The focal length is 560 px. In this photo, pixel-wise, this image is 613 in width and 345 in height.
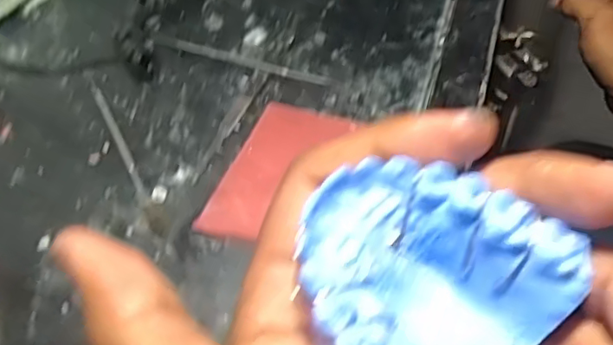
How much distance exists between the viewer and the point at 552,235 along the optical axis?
12.5 centimetres

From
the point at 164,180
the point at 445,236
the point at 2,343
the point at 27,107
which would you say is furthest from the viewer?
the point at 27,107

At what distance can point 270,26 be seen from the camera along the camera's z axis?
39.7 centimetres

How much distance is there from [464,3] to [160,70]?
22.2cm

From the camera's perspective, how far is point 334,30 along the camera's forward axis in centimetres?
39.3

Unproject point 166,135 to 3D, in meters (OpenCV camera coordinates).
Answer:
(-0.087, -0.023, 0.347)

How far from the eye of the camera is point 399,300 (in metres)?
0.13

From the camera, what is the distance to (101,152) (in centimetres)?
34.0

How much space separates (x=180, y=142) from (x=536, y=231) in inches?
10.08

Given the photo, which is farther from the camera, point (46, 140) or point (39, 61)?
point (39, 61)

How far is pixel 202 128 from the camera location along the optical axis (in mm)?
348

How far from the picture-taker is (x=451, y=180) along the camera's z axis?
5.11 inches

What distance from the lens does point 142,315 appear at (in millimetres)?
114

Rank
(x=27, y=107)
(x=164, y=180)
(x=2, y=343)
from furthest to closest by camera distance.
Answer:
1. (x=27, y=107)
2. (x=164, y=180)
3. (x=2, y=343)

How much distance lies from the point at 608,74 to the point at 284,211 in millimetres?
355

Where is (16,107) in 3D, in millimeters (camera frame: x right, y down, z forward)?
(-193, -43, 369)

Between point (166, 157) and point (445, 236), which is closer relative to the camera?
point (445, 236)

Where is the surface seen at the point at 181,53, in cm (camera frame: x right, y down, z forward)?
(-8.7, -8.3, 38.7)

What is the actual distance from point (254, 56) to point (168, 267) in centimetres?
15.9

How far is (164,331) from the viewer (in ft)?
0.37

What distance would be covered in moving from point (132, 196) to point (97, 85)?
96 mm

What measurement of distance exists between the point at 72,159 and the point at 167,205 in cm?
7.4

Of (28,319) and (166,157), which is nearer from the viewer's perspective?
(28,319)
